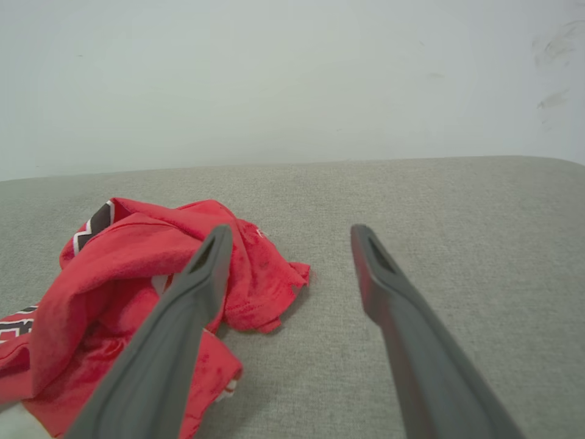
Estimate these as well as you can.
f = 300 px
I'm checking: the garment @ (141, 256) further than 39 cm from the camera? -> no
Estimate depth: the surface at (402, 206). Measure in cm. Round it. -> The surface at (402, 206) sits about 32 cm away.
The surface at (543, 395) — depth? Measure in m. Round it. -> Approximately 0.17 m.
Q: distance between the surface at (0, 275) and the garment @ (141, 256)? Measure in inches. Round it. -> Approximately 9 in.
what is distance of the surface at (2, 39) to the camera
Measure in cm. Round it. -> Roughly 54 cm.
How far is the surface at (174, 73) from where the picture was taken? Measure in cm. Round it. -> Close to 54 cm.
